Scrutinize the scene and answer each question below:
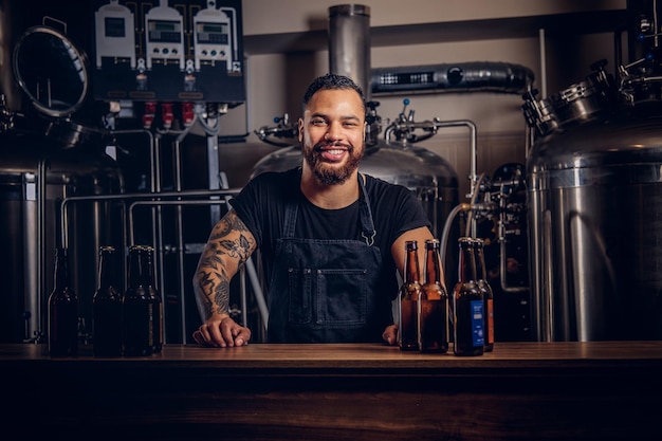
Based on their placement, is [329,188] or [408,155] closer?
[329,188]

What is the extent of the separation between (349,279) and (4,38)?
2.83 m

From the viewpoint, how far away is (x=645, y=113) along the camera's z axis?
3.58m

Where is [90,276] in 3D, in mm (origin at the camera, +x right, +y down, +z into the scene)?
(-1346, 313, 4449)

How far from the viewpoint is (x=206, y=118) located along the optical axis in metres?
5.02

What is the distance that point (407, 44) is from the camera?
19.0 feet

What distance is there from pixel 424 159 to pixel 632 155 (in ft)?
4.64

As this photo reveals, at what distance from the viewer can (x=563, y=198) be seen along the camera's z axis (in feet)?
12.3

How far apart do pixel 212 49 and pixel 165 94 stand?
40 cm

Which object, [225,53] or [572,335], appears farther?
[225,53]

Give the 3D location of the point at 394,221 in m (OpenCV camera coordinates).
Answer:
(0.22, 0.00, 2.71)

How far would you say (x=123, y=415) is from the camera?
190 centimetres

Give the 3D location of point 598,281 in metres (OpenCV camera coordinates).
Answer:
(1.22, 0.28, 3.63)

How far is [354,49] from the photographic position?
5000 millimetres

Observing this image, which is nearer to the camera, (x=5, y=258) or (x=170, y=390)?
(x=170, y=390)

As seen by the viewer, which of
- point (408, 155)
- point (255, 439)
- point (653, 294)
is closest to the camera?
point (255, 439)

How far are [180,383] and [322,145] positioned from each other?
1080mm

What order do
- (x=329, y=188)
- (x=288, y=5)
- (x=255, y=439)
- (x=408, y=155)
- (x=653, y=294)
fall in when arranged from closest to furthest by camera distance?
(x=255, y=439) → (x=329, y=188) → (x=653, y=294) → (x=408, y=155) → (x=288, y=5)

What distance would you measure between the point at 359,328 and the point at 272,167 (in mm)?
2188

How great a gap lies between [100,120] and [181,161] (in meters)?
0.73

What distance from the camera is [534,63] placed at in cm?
559

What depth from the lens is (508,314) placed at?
4.92m

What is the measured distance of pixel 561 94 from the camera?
396 centimetres
